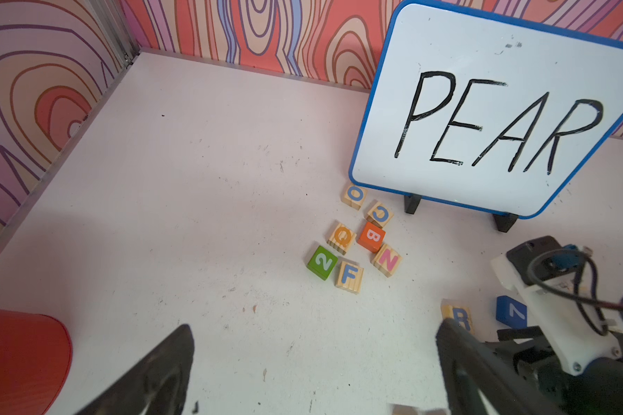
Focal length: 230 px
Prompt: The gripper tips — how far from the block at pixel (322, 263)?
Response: About 20.7 centimeters.

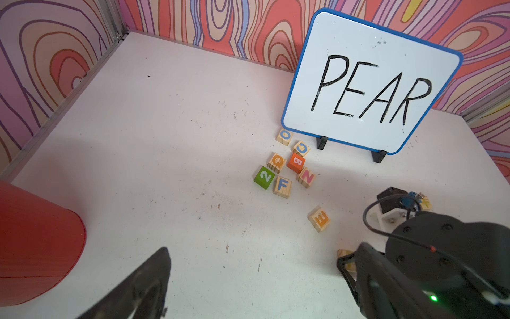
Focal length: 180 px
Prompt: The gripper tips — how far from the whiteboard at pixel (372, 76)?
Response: About 39.5 centimeters.

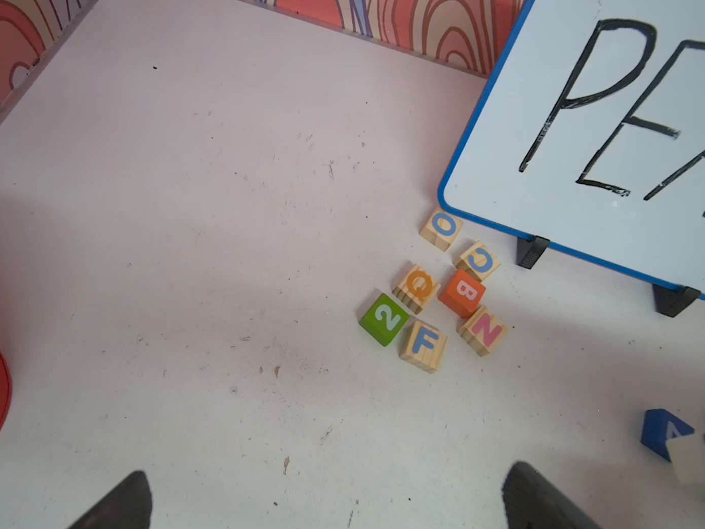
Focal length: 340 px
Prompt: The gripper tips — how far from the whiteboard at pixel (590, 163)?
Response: About 33.7 centimeters.

